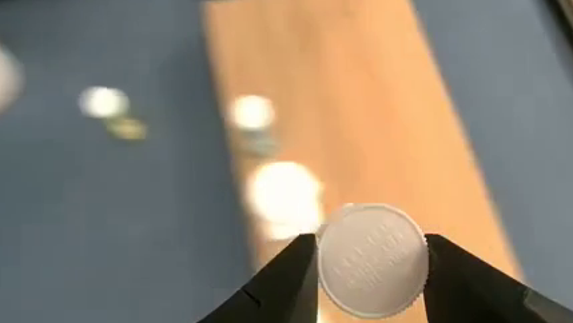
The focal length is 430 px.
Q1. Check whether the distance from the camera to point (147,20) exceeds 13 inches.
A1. Yes

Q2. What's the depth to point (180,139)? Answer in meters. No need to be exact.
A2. I'd estimate 0.43 meters.

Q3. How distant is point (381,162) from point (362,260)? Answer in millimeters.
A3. Best guess: 279 millimeters.

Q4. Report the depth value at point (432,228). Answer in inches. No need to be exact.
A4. Around 13 inches.

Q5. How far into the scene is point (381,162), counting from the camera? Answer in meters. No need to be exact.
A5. Estimated at 0.36 meters.

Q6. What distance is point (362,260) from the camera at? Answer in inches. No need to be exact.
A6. Approximately 4 inches.

